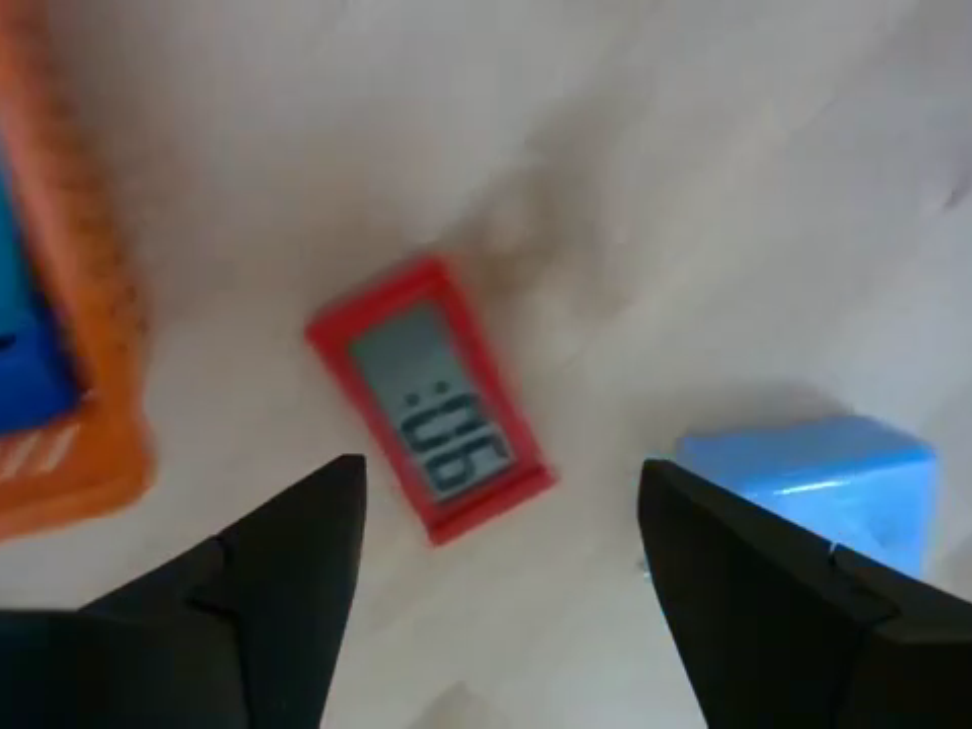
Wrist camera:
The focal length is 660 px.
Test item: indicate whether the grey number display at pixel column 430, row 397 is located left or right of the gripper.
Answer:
left
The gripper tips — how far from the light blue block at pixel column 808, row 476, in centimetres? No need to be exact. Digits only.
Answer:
10
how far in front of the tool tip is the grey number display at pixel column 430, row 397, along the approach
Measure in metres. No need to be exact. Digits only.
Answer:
0.05
